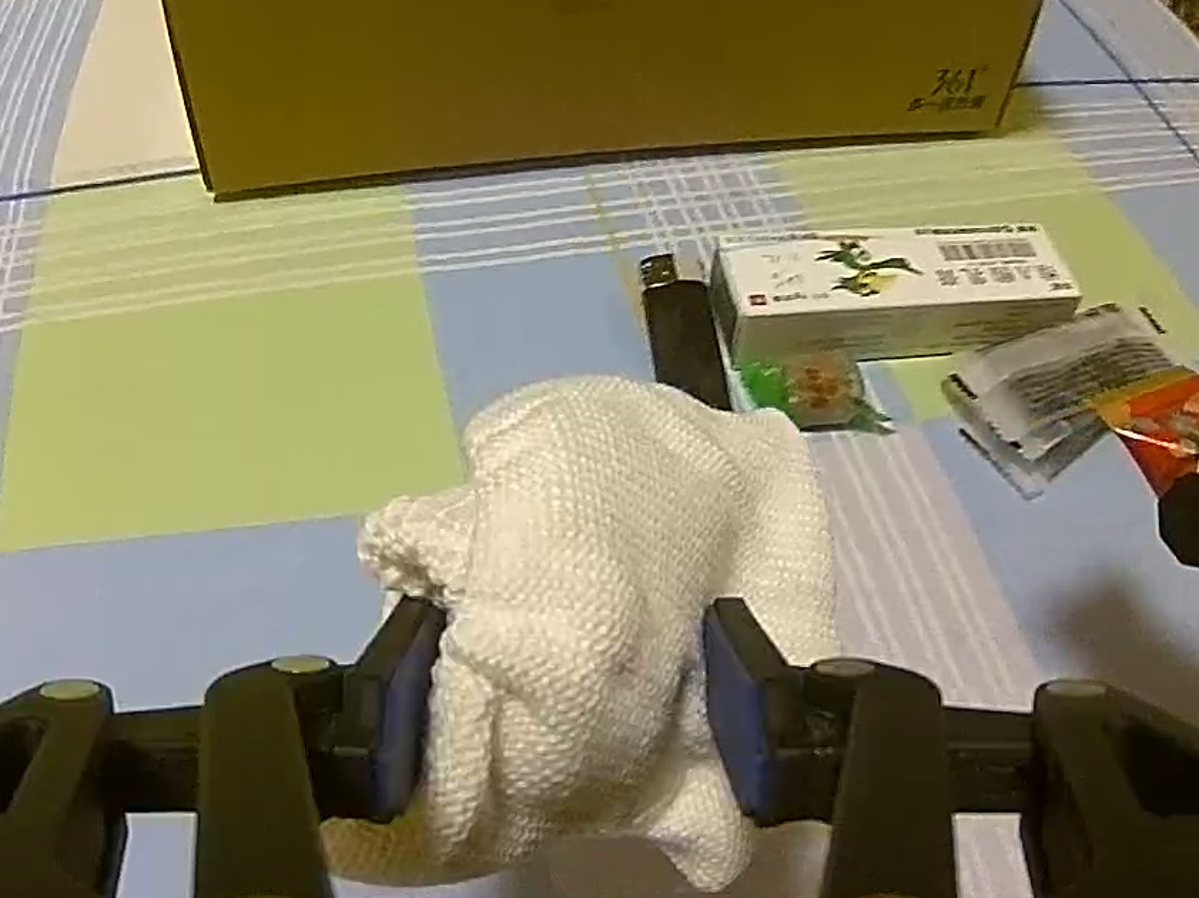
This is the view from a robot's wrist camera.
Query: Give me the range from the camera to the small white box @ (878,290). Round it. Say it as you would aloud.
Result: Thirty-four centimetres.
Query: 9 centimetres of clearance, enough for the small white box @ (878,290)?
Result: Yes.
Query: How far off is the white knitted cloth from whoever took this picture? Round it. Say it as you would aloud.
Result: Fourteen centimetres.
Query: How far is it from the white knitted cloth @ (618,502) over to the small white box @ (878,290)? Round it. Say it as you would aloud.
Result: Twenty-two centimetres.
